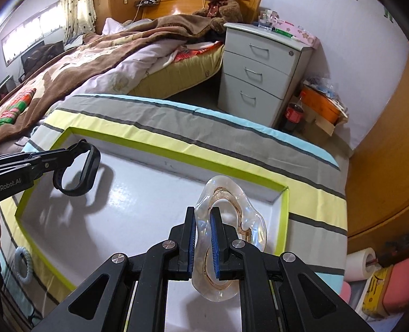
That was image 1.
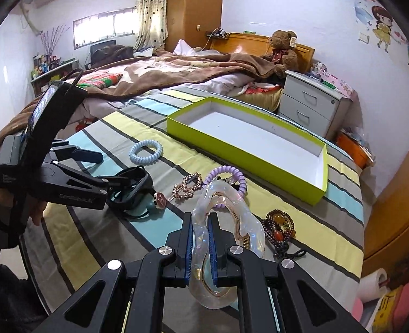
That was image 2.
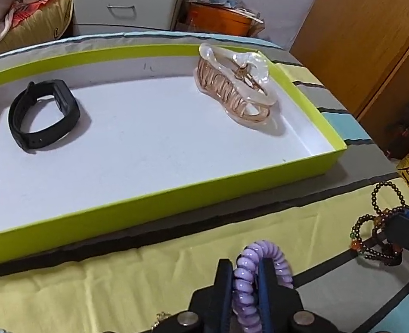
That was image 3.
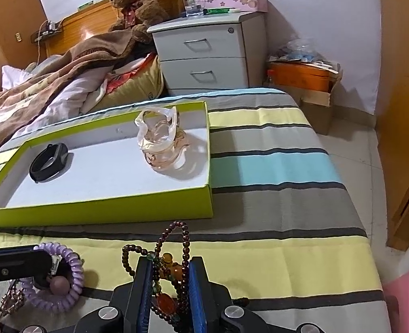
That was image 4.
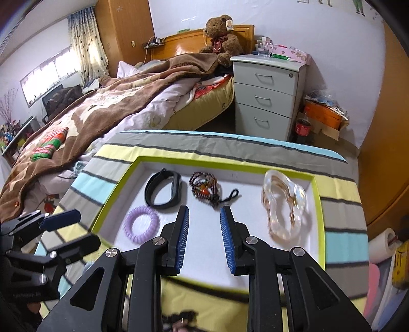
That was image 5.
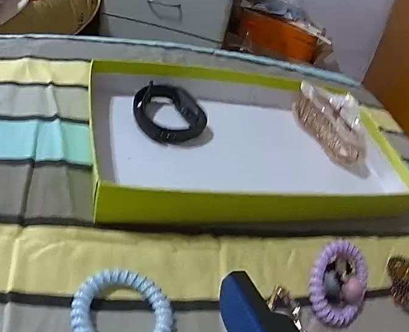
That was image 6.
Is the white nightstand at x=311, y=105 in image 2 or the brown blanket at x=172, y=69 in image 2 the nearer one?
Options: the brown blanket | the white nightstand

the white nightstand

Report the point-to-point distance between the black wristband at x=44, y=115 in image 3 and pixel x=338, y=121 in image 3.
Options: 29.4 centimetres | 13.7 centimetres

29.4 centimetres

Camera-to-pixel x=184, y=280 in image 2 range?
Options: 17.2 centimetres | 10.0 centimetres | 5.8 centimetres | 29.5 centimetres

5.8 centimetres

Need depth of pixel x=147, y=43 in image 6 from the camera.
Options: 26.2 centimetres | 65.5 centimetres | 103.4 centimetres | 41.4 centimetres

41.4 centimetres

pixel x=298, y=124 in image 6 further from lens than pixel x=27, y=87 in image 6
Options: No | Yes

Yes

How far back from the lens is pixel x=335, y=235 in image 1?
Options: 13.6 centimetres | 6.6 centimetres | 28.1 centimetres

13.6 centimetres

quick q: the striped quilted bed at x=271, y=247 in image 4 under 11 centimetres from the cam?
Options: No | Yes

No

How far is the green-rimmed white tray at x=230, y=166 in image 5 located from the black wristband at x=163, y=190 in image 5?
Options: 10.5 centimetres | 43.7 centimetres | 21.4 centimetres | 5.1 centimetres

10.5 centimetres

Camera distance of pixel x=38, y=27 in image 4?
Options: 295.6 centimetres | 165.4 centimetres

165.4 centimetres

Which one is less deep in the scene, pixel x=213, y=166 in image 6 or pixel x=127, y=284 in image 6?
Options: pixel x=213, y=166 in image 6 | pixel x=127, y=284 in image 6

pixel x=127, y=284 in image 6

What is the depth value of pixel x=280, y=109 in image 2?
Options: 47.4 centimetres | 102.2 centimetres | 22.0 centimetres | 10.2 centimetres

102.2 centimetres

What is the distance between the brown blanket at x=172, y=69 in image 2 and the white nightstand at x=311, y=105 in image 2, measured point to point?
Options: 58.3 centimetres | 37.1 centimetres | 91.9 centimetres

91.9 centimetres

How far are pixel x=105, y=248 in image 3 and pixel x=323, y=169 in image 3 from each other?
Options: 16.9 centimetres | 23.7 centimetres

16.9 centimetres

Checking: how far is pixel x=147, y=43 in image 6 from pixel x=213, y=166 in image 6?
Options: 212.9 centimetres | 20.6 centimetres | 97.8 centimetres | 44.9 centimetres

20.6 centimetres

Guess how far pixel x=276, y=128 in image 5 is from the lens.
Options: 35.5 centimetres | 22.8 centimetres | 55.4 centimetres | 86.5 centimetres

86.5 centimetres

